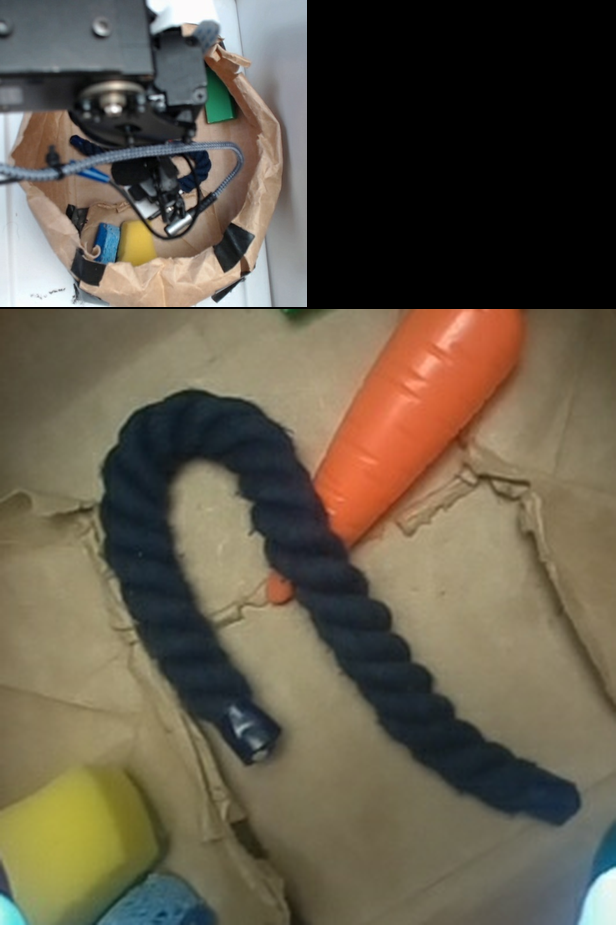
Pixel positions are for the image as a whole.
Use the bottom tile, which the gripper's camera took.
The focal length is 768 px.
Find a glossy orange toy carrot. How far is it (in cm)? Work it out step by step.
Location: (425, 405)
Edges: (406, 312), (508, 376)
Size in the image = sqrt((508 - 406)**2 + (376 - 312)**2) = 120 px
Real size ~ 3.0 cm
Depth = focal length * real size / size in the image = 768 * 3.0 / 120 = 19.2 cm
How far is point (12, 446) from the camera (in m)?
0.207
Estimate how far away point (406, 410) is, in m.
0.186
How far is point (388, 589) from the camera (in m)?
0.208
